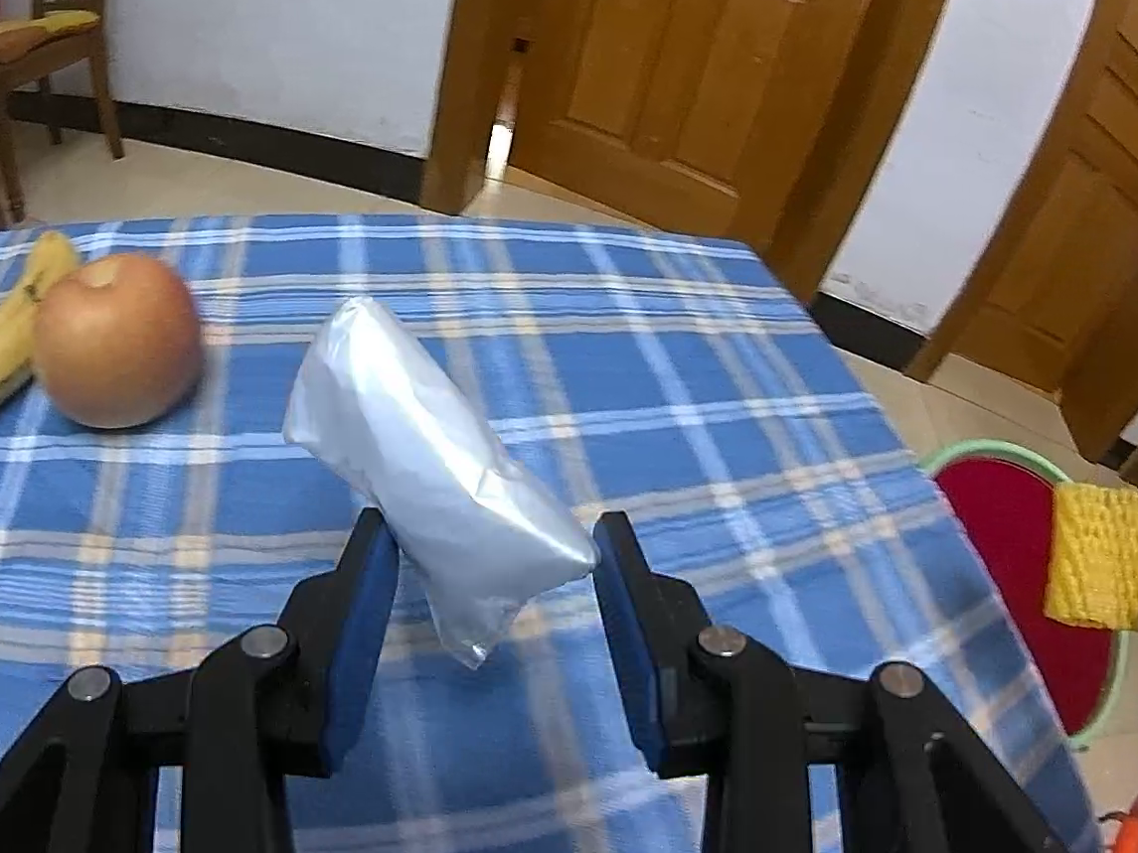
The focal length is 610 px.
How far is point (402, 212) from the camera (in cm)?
145.2
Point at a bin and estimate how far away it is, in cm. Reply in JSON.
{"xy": [1007, 538], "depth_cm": 36.1}
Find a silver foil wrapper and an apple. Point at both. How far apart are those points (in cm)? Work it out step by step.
Silver foil wrapper: pixel (425, 469), depth ≈ 10.8 cm
Apple: pixel (119, 345), depth ≈ 18.3 cm
Difference across the image ≈ 12.2 cm
Depth difference = 18.3 - 10.8 = 7.5 cm
Total distance = √(difference across the image² + depth difference²) = √(12.2² + 7.5²) = 14.3 cm
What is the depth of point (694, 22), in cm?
126.9
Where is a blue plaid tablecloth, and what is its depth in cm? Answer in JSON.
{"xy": [689, 389], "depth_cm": 30.2}
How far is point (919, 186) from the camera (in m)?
1.076
